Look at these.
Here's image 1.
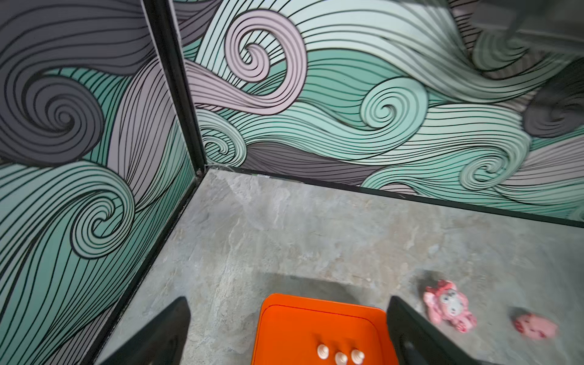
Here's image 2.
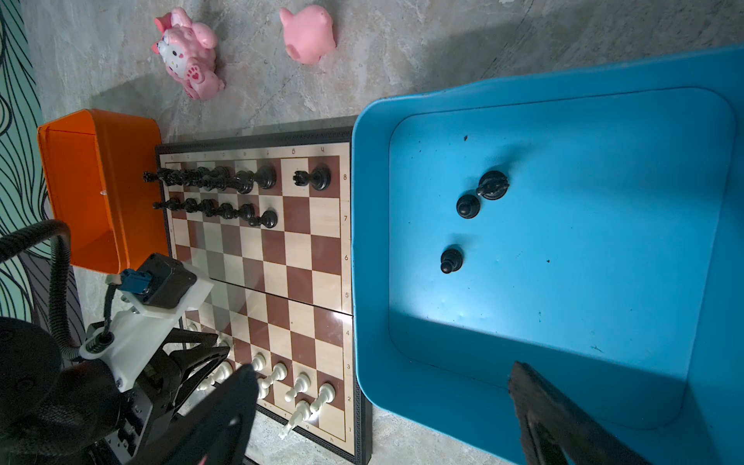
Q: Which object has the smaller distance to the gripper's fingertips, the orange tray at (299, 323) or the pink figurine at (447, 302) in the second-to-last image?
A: the orange tray
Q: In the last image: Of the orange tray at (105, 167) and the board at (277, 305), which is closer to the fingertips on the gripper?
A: the board
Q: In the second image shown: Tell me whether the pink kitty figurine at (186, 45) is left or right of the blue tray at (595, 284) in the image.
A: left
